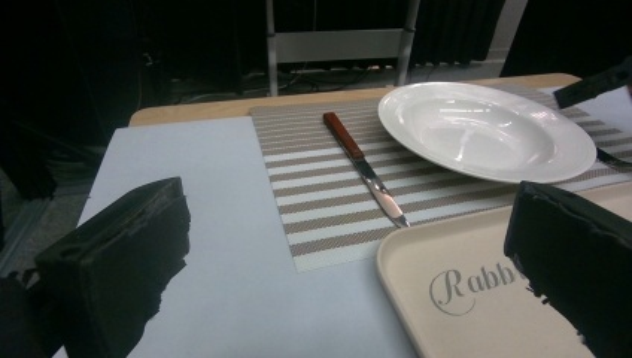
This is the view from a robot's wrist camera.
1. Report the depth value at the point at (453,231).
10.1 inches
2. How much more distant from the viewpoint is the point at (218,170) than the point at (398,273)?
3.6 inches
3. is the point at (395,158) more distant from the lens than the point at (207,35)
no
4. depth of the point at (280,164)
12.9 inches
5. What depth does the camera see the point at (216,152) at?
13.5 inches
